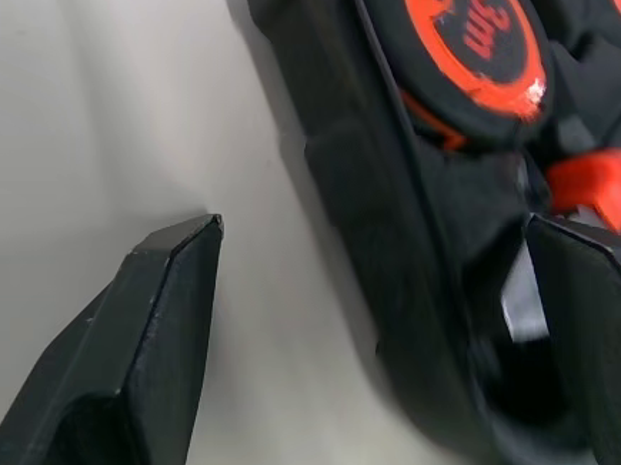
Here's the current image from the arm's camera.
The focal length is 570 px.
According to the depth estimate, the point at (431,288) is 3.9 inches from the camera.
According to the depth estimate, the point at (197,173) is 4.2 inches from the camera.
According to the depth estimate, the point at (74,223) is 3.7 inches from the camera.
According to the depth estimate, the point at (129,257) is 3.3 inches from the camera.
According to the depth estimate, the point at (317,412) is 4.2 inches from the camera.
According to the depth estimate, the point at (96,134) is 3.9 inches from the camera.
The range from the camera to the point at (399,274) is 4.1 inches.
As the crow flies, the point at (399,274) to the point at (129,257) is 1.9 inches.
